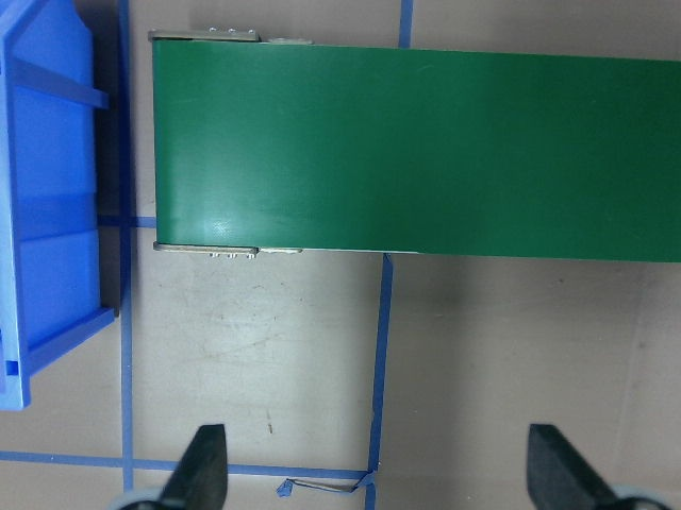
Prompt: Report the depth value at the surface at (221, 70).
Response: 359 mm

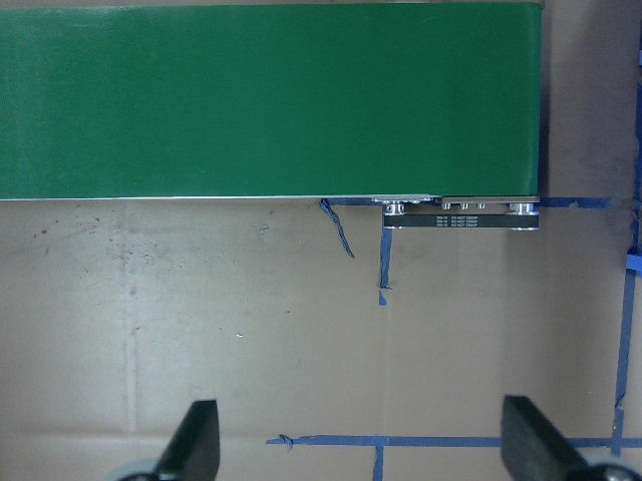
Prompt: Report the depth value at the surface at (430, 113).
Response: 370 mm

